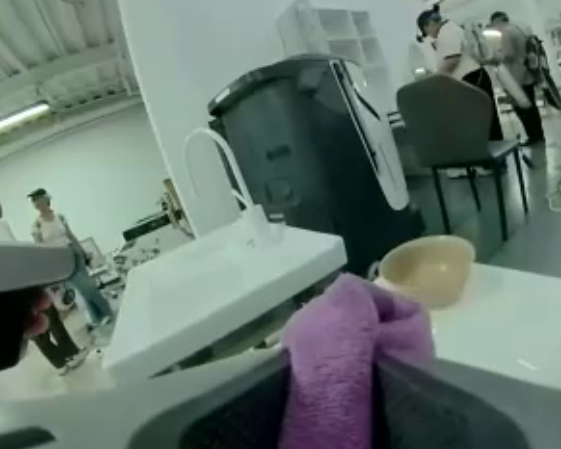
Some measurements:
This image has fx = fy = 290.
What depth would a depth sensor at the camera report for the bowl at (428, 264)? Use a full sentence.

The estimated depth of the bowl at (428, 264) from the camera is 33.2 centimetres.

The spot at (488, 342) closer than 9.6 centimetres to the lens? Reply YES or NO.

NO

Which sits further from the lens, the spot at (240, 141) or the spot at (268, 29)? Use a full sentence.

Of the spot at (268, 29) and the spot at (240, 141), the one with the larger depth is the spot at (268, 29).

